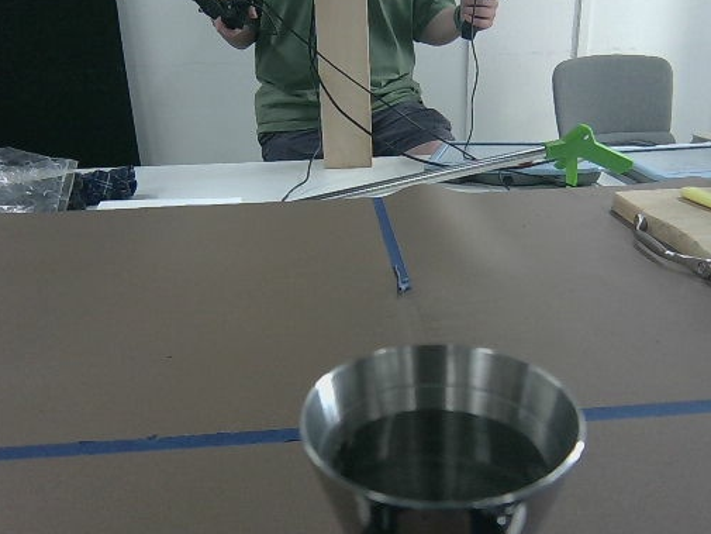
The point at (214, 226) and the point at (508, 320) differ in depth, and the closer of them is the point at (508, 320).
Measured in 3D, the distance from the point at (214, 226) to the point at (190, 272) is 11.5 centimeters.
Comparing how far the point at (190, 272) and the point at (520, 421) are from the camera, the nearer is the point at (520, 421).
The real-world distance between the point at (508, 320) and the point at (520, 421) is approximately 23.8 centimeters.
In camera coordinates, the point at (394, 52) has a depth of 160.3 centimeters.
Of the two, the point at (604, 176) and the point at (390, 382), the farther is the point at (604, 176).
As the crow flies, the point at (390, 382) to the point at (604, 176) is 103.5 centimeters.
